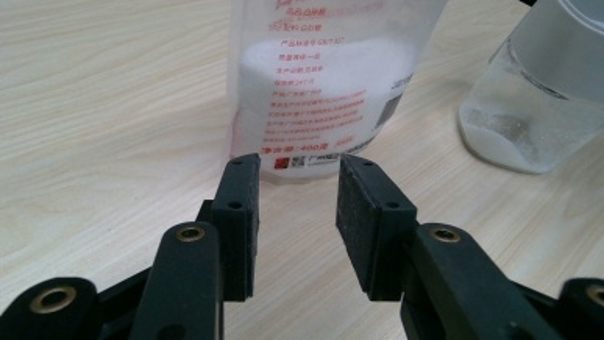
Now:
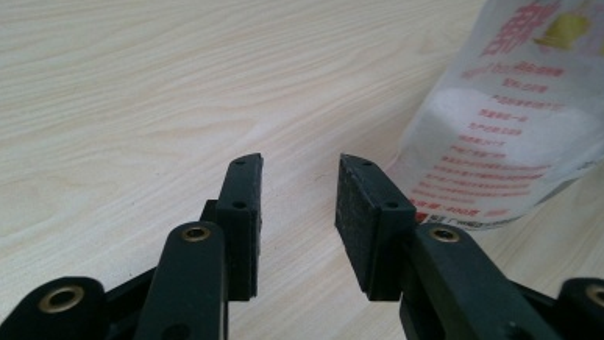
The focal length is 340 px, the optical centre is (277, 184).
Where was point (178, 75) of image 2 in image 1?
[160, 95]
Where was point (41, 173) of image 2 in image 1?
[18, 201]
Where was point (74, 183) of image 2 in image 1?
[51, 210]
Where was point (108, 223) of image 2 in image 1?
[84, 251]
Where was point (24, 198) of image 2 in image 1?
[0, 227]
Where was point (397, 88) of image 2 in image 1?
hidden
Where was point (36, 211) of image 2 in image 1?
[12, 240]
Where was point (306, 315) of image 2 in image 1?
out of view
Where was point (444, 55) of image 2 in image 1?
[432, 64]
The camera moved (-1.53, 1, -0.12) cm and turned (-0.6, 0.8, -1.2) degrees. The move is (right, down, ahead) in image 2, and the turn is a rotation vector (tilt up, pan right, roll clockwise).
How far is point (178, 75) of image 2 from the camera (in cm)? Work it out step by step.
Match in image 1: (160, 95)
Lens distortion: small
With the camera's turn undone = (160, 95) rotated by (0.6, -0.8, 1.2) degrees = (156, 88)
Shift in x = 156 - 178 = -22 px
Pixels from centre = 156 - 277 = -121 px
Depth = (focal length * move right - pixels from centre * move ahead) / shift = (340 * (-1.53) - (-121) * (-0.12)) / (-22) = (-520.2 - 14.52) / (-22) = -534.72 / (-22) = 24.3 cm
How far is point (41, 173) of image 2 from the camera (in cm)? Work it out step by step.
Match in image 1: (18, 201)
Lens distortion: small
With the camera's turn undone = (18, 201) rotated by (0.6, -0.8, 1.2) degrees = (10, 192)
Shift in x = 10 - 41 = -31 px
Pixels from centre = 10 - 277 = -267 px
Depth = (focal length * move right - pixels from centre * move ahead) / shift = (340 * (-1.53) - (-267) * (-0.12)) / (-31) = (-520.2 - 32.04) / (-31) = -552.24 / (-31) = 17.8 cm
